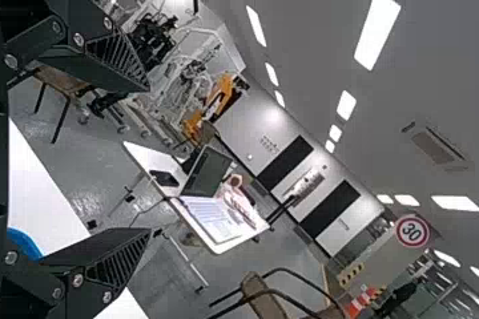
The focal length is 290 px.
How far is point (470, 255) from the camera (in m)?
6.241
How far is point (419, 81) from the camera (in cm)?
302.3
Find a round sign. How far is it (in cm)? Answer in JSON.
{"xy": [413, 230], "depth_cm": 423.0}
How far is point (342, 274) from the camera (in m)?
7.456
